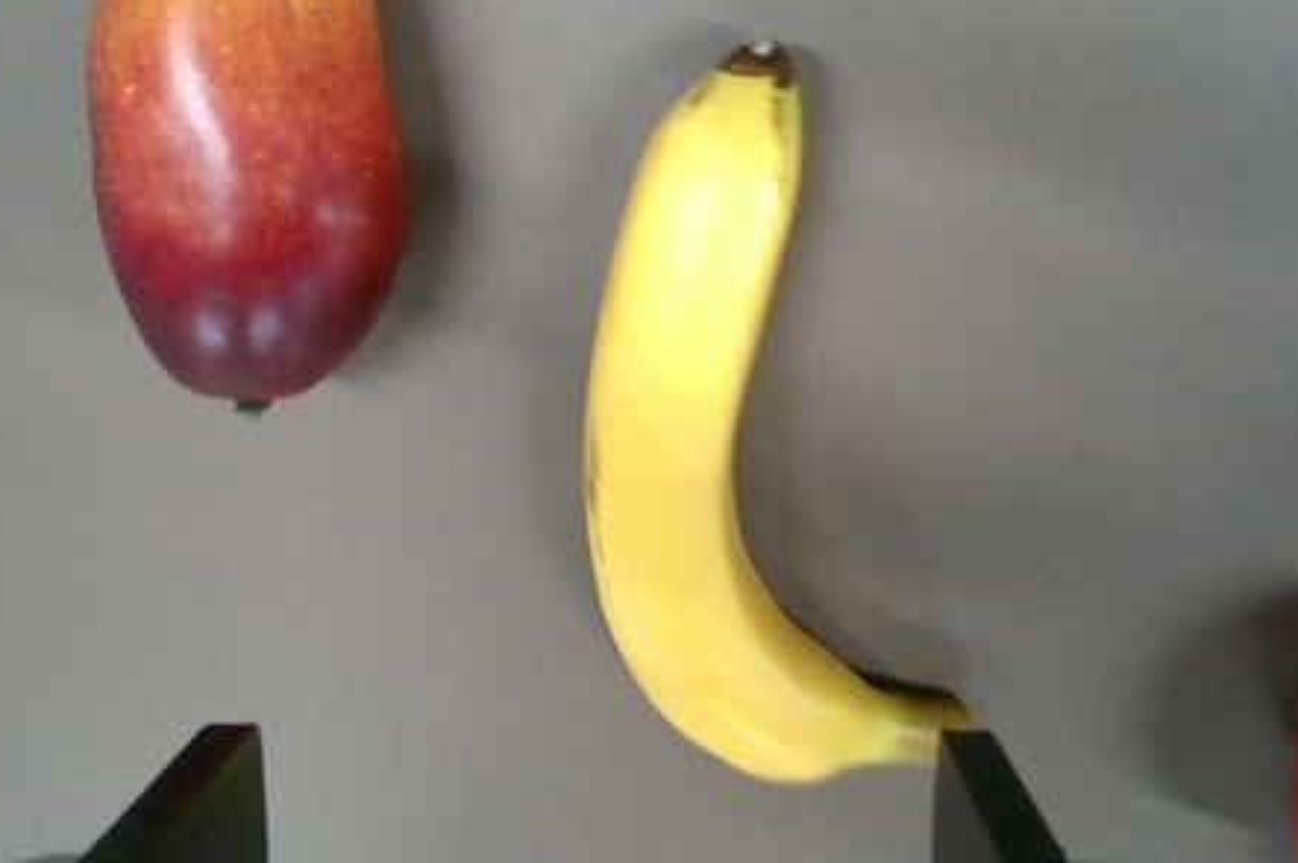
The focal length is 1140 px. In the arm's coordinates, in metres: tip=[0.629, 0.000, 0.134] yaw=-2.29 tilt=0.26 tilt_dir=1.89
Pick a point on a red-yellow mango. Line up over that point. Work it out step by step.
Red-yellow mango: pixel (248, 127)
Spot straight below the gripper: (683, 497)
Offset right in the image ≈ -0.084 m
Offset up in the image ≈ 0.086 m
Image right, in the arm's axes = (cos(yaw), sin(yaw)) = (cos(-2.29), sin(-2.29)) = (-0.659, -0.752)
Image up, in the arm's axes = (-sin(yaw), cos(yaw)) = (0.752, -0.659)
Move = offset right × image right + offset up × image up = -0.084 × (-0.659, -0.752) + 0.086 × (0.752, -0.659) = (0.120, 0.006) m
Target = tip + move = (0.629, 0.000) + (0.120, 0.006) = (0.749, 0.006) m
Distance to move = √(0.120² + 0.006²) = 0.120 m
Lined up before the move (within 0.02 m)? 0.120 ≥ 0.02, so no
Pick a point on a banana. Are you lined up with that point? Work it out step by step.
Banana: pixel (676, 432)
Spot straight below the gripper: (683, 497)
Offset right in the image ≈ -0.001 m
Offset up in the image ≈ 0.016 m
Image right, in the arm's axes = (cos(yaw), sin(yaw)) = (cos(-2.29), sin(-2.29)) = (-0.659, -0.752)
Image up, in the arm's axes = (-sin(yaw), cos(yaw)) = (0.752, -0.659)
Move = offset right × image right + offset up × image up = -0.001 × (-0.659, -0.752) + 0.016 × (0.752, -0.659) = (0.013, -0.010) m
Target = tip + move = (0.629, 0.000) + (0.013, -0.010) = (0.642, -0.010) m
Distance to move = √(0.013² + (-0.010)²) = 0.016 m
Lined up (within 0.02 m)? 0.016 < 0.02, so yes
